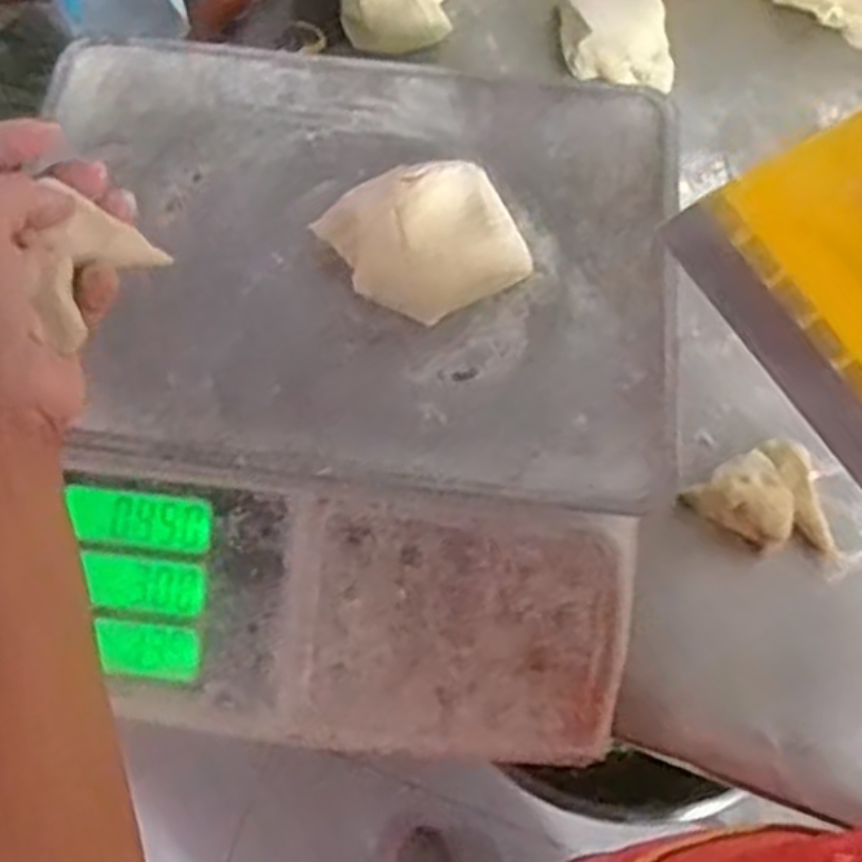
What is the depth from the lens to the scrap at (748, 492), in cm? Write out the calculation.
Edge pixels: (678, 499), (819, 499)
True size parallel to the image plane: about 7.6 cm
Apparent size = 819 - 678 = 141 px
Focal length: about 1030 px
Depth = focal length * true size / apparent size = 1030 * 7.6 / 141 = 55.5 cm
